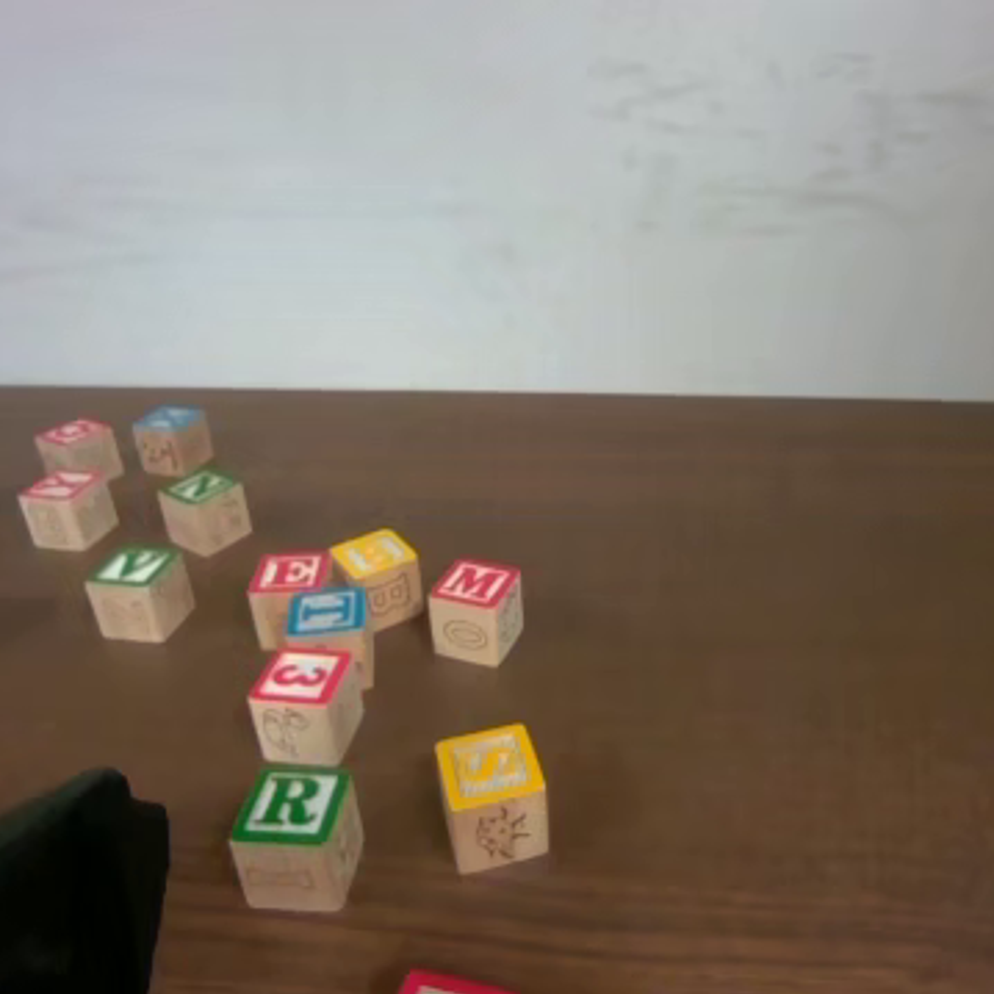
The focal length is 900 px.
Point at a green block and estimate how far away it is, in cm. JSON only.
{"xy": [294, 801], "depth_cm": 27.7}
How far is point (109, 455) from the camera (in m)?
0.52
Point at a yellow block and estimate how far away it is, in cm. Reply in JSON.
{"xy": [491, 773], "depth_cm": 28.6}
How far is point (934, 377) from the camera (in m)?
0.61
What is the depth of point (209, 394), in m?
0.64
